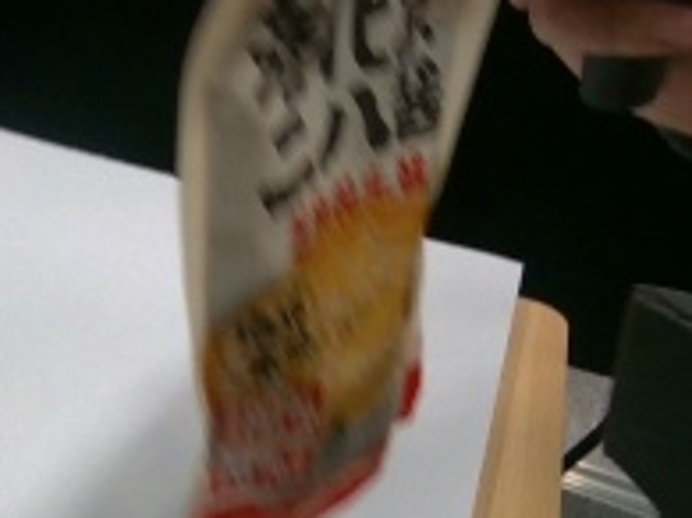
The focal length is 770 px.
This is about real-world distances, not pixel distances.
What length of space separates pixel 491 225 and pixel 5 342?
95.8 cm

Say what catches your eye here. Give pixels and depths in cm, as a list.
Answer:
- pouch (321, 211): 14.6 cm

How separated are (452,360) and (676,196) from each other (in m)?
0.839

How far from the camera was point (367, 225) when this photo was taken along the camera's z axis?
0.160 meters

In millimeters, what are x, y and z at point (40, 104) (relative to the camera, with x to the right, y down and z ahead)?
(-558, -284, 1359)

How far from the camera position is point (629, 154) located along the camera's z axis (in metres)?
1.145

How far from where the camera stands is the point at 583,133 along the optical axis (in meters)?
1.145

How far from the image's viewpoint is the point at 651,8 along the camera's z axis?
9.41 inches

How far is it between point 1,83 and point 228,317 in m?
1.412

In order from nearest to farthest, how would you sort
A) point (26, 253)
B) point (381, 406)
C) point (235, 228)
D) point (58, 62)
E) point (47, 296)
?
point (235, 228)
point (381, 406)
point (47, 296)
point (26, 253)
point (58, 62)

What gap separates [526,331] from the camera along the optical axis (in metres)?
0.518

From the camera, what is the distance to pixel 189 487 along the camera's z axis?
310 millimetres

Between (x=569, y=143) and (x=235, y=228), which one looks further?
(x=569, y=143)

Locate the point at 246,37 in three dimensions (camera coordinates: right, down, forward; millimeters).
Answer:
(-16, -35, 122)

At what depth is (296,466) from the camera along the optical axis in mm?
164

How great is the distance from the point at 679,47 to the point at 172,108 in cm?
113.2

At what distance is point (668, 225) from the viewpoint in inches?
46.61

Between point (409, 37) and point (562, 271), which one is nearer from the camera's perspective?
point (409, 37)
